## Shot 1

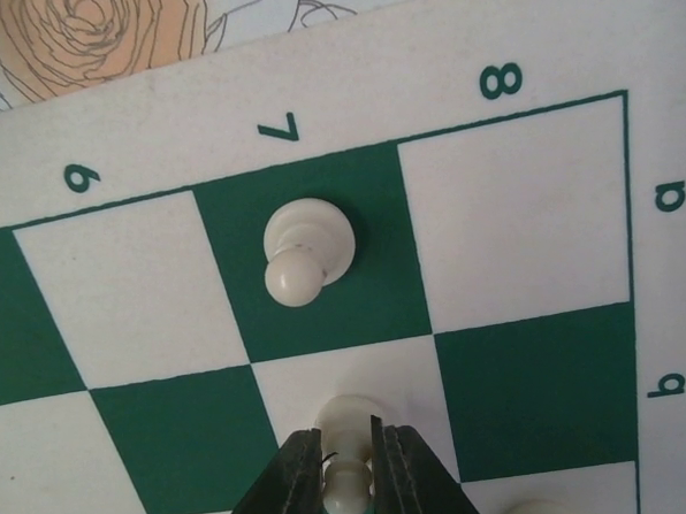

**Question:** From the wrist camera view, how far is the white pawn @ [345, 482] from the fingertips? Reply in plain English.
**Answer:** 1.0 centimeters away.

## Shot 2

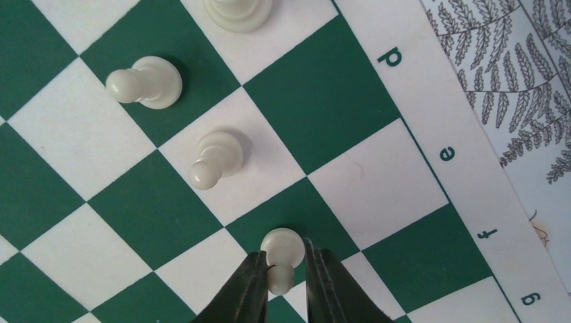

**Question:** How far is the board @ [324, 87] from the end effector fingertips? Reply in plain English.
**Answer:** The gap is 5.9 centimeters.

